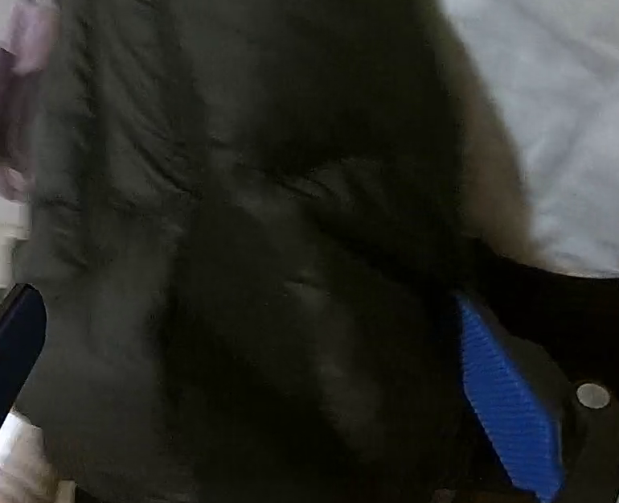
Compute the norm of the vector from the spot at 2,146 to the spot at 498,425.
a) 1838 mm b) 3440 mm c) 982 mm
c
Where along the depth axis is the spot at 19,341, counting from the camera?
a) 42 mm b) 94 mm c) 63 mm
b
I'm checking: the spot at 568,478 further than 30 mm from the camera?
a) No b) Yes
b
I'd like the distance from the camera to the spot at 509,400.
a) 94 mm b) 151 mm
a
